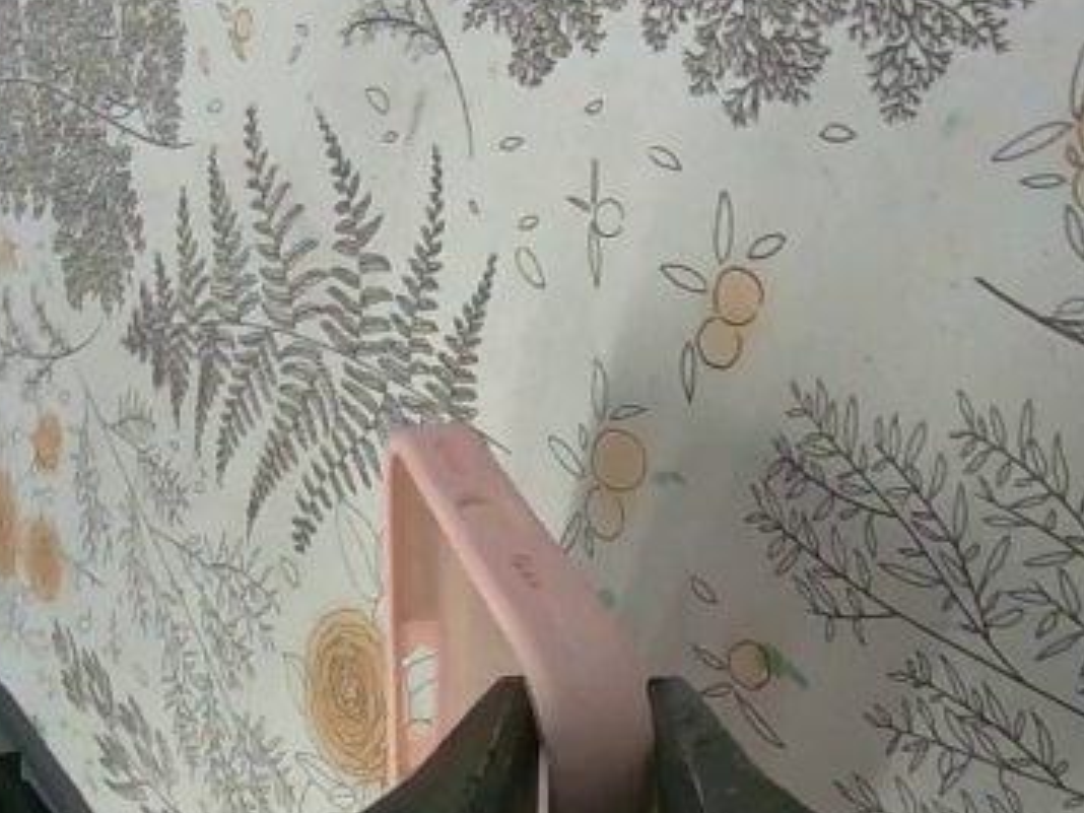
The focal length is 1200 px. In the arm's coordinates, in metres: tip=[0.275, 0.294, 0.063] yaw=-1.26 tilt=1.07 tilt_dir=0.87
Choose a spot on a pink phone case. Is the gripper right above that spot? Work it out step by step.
Pink phone case: at (580, 674)
Where the gripper would land: (811, 674)
Offset right in the picture ~ 0.013 m (measured parallel to the ground, though from here the point appears left of the landing spot)
Offset up in the picture ~ 0.006 m
Picture right, in the arm's axes = (cos(yaw), sin(yaw)) = (cos(-1.26), sin(-1.26)) = (0.306, -0.952)
Picture up, in the arm's axes = (-sin(yaw), cos(yaw)) = (0.952, 0.306)
Move = offset right * picture right + offset up * picture up = 0.013 * (0.306, -0.952) + 0.006 * (0.952, 0.306) = (0.010, -0.011) m
Goal = tip + move = (0.275, 0.294) + (0.010, -0.011) = (0.285, 0.283) m
Length of the move = sqrt(0.010**2 + (-0.011)**2) = 0.015 m
Lined up (within 0.02 m)? 0.015 < 0.02, so yes
